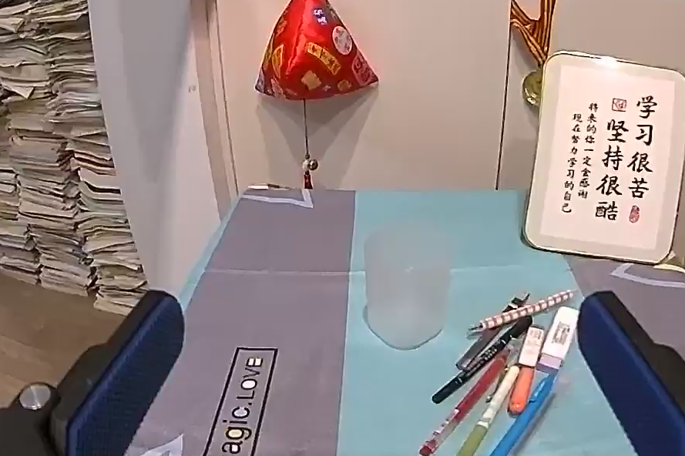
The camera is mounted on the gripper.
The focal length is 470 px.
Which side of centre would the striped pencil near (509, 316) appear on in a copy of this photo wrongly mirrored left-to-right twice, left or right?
right
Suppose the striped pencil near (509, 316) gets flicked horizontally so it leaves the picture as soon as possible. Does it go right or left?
right
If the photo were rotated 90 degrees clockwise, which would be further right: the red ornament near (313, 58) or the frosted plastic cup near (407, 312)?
the red ornament
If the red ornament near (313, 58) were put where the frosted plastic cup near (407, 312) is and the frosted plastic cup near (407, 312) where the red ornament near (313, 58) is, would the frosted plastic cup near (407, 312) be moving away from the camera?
yes
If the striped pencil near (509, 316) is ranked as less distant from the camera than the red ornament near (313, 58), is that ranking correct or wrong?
correct
